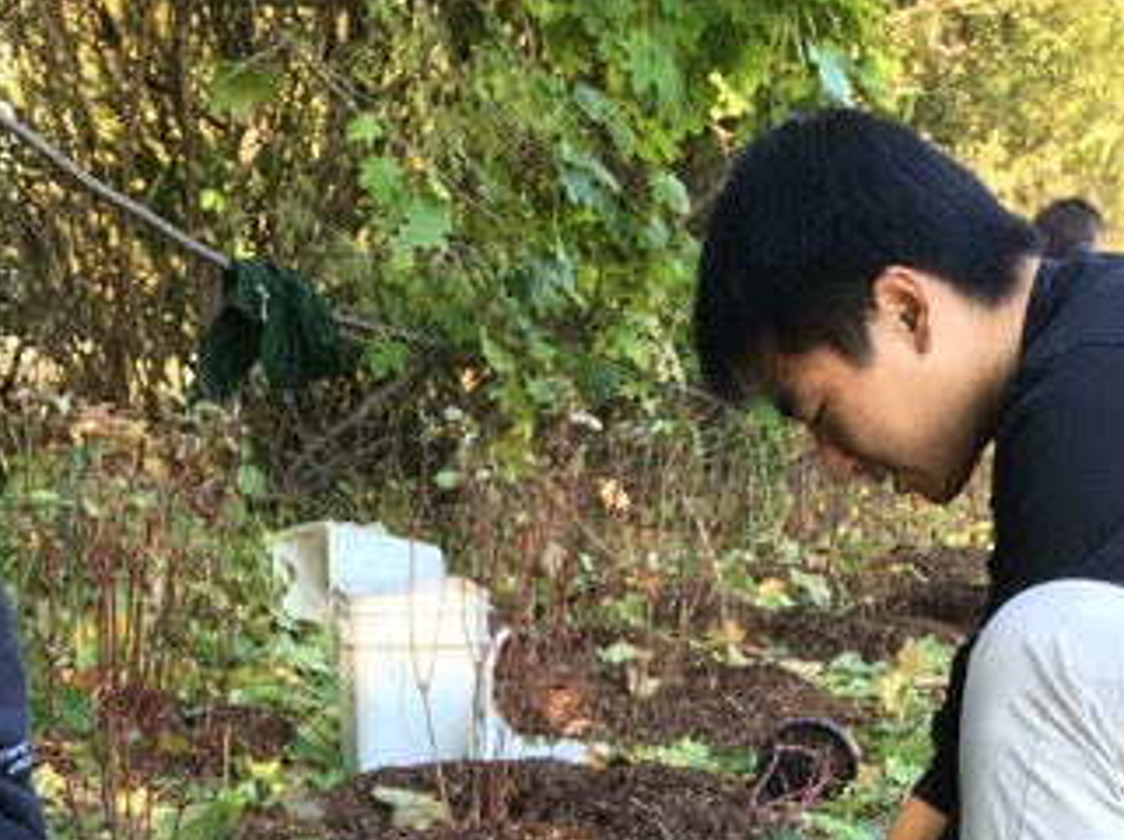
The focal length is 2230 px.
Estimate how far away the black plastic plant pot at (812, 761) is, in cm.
403.9
